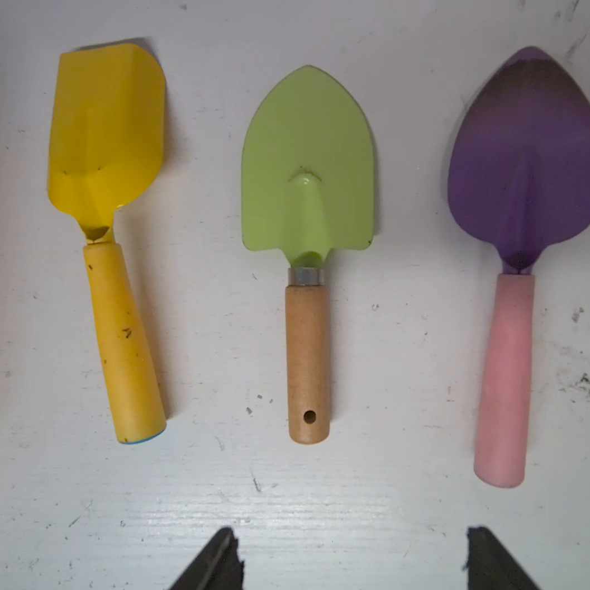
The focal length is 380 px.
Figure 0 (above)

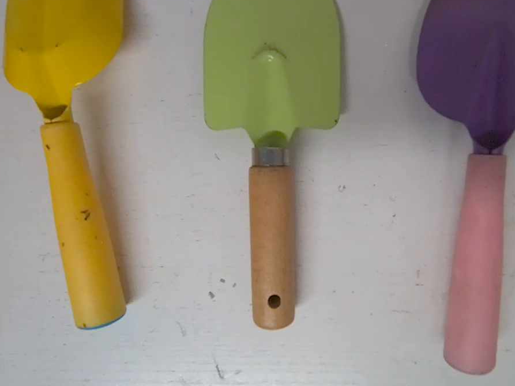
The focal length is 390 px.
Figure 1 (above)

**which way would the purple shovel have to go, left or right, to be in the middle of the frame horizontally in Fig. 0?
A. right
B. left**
B.

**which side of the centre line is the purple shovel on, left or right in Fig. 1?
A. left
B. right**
B.

